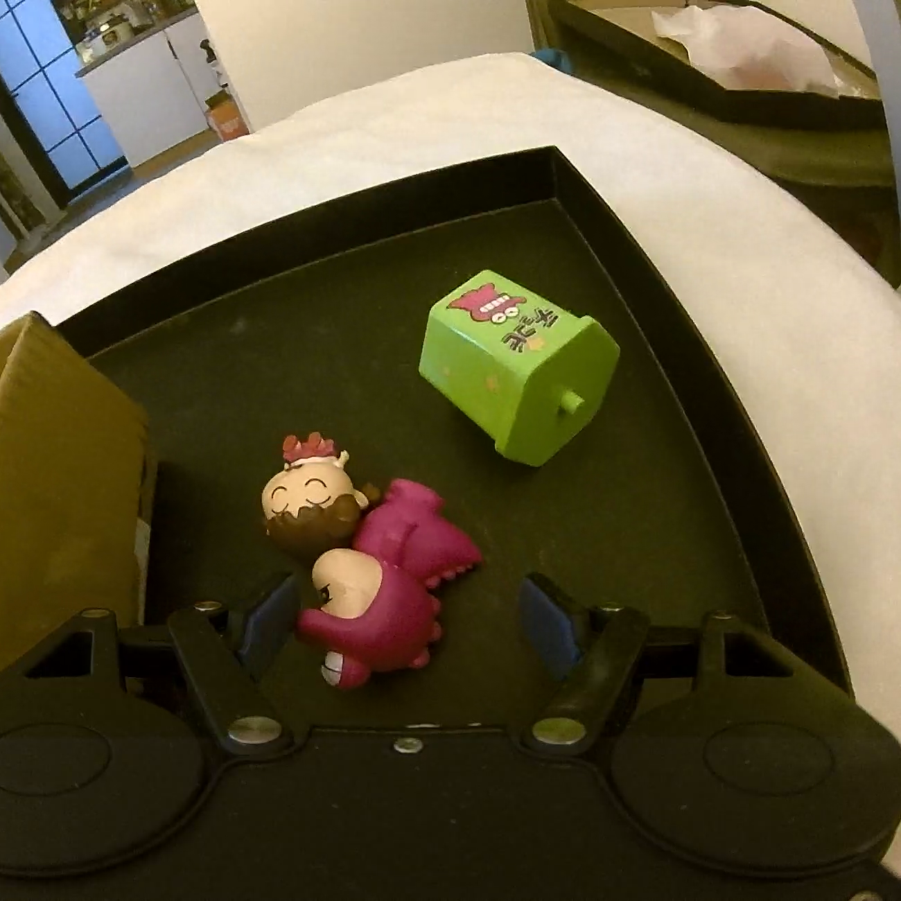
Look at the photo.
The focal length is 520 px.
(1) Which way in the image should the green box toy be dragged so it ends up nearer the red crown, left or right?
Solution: Left
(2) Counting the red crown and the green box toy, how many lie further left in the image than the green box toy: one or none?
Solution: One
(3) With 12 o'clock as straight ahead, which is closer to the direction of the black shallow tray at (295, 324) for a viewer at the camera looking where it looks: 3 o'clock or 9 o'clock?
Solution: 9 o'clock
